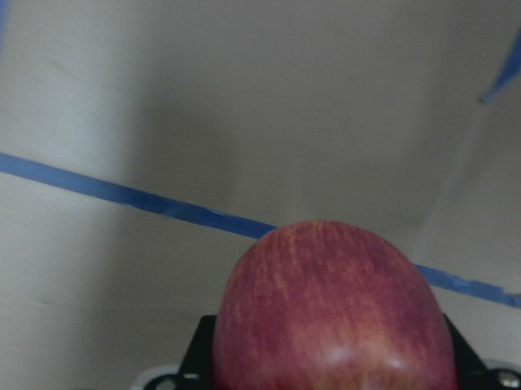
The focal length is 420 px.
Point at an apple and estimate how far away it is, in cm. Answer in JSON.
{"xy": [327, 313], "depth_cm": 11.4}
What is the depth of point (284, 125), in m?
0.213
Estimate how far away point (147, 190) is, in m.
0.219
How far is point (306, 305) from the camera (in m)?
0.116
